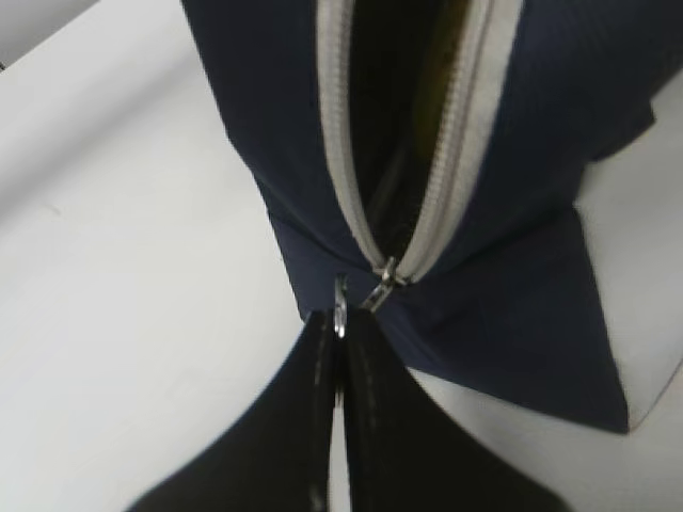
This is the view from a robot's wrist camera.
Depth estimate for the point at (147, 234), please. That's 349 mm.
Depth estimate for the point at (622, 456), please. That's 191 mm.
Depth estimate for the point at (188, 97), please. That's 444 mm.
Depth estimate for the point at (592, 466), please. That's 192 mm.
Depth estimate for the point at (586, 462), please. That's 193 mm.
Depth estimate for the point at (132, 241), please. That's 349 mm.
